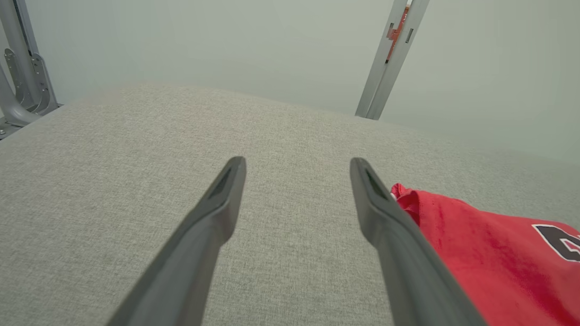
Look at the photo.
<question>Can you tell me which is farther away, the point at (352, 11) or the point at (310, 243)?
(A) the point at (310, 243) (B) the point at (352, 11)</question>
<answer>B</answer>
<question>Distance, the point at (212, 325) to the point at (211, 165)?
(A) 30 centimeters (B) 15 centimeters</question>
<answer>B</answer>
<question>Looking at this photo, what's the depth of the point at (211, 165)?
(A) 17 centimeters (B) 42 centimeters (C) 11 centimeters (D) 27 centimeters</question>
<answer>D</answer>
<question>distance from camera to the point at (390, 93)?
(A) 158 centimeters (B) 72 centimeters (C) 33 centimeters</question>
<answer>B</answer>
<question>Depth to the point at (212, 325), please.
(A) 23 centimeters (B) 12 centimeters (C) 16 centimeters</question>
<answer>C</answer>
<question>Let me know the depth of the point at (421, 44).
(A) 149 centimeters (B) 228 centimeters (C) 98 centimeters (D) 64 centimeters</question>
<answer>D</answer>
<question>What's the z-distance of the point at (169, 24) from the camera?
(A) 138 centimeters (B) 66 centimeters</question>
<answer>B</answer>
